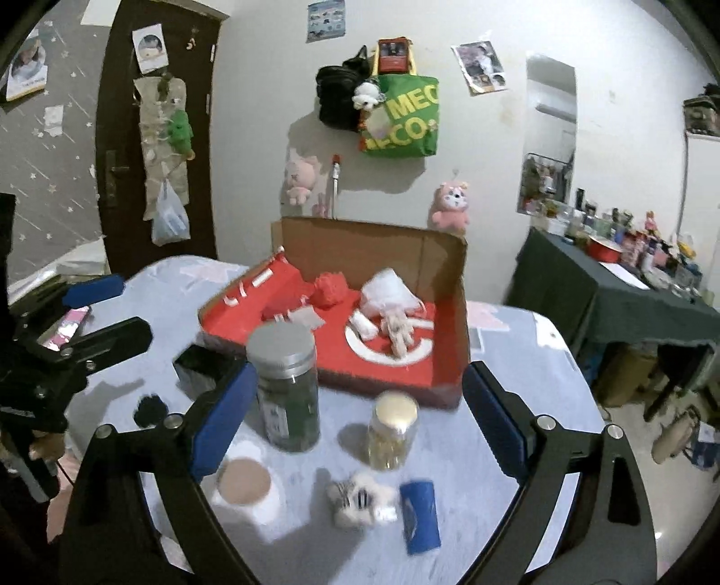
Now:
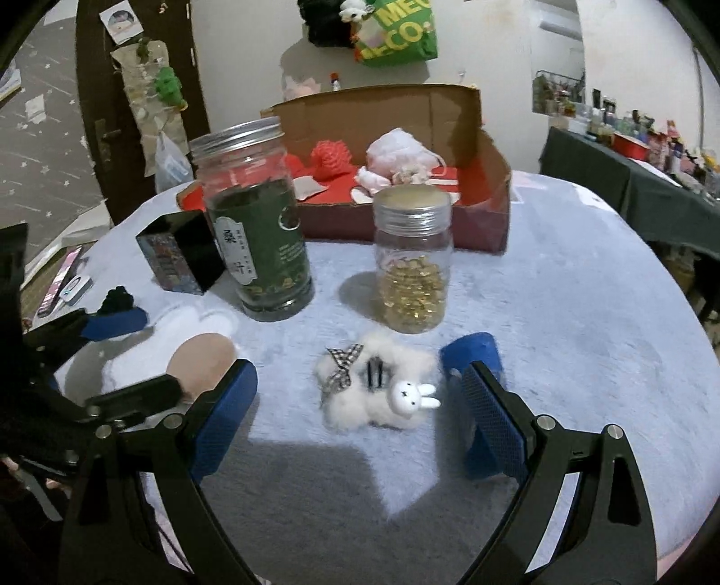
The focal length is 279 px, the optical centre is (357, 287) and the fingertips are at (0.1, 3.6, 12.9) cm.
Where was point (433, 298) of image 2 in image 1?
[400, 458]
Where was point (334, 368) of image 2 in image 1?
[338, 495]
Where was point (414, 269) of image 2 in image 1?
[391, 447]
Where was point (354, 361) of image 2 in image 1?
[351, 492]
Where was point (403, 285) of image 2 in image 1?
[383, 452]
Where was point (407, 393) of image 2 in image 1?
[380, 513]
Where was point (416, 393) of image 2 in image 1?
[385, 512]
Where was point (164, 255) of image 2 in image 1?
[200, 385]
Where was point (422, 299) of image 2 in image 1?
[393, 456]
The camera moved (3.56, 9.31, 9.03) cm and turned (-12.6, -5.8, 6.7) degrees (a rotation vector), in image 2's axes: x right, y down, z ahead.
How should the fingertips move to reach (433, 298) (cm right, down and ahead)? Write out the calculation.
Same point in image 1: (400, 458)
Lens distortion: too large to triangulate
Estimated depth ≈ 15.0 cm
Right of the camera = (x - centre x) · depth / focal length = (433 - 357) · 15.0 / 279 = 4.1 cm
Down from the camera = (y - centre y) · depth / focal length = (298 - 287) · 15.0 / 279 = 0.6 cm
Offset = (right, down, depth) - fingertips = (4.1, 0.6, 15.0) - (0.1, 3.6, 12.9) = (4.0, -3.0, 2.1) cm
If I closed now, would that point be between the fingertips? no
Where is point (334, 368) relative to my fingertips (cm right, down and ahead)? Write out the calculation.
Same point in image 1: (338, 495)
Lens distortion: large, but it mostly cancels out here
Without the rotation = (338, 495) rotated by (12.6, 5.8, -6.7) degrees = (385, 411)
Disparity in x = 385 - 334 = 51 px
Pixels from centre = 385 - 357 = 28 px
Depth = (focal length · move right - pixels from centre · move ahead) / disparity = (279 · 3.56 - 28 · 9.03) / 51 = (993.24 - 252.84) / 51 = 740.4 / 51 = 14.5 cm
Right of the camera ≈ -1.2 cm
Down from the camera ≈ 4.4 cm
Offset = (right, down, depth) - fingertips = (-1.2, 4.4, 14.5) - (0.1, 3.6, 12.9) = (-1.3, 0.8, 1.6) cm
If I closed now, would that point be between the fingertips? maybe
